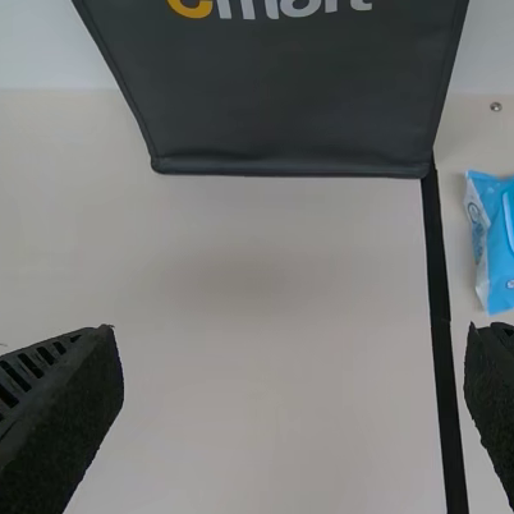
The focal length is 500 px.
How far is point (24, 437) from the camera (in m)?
0.077
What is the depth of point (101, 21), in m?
0.381
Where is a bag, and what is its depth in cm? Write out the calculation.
Location: (278, 102)
Edge pixels: (120, 89), (446, 89)
Size in pixels = 446 - 120 = 326 px
True size ≈ 29.1 cm
Distance = focal length · true size / size in pixels = 500 · 29.1 / 326 = 44.6 cm
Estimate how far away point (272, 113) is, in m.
0.469
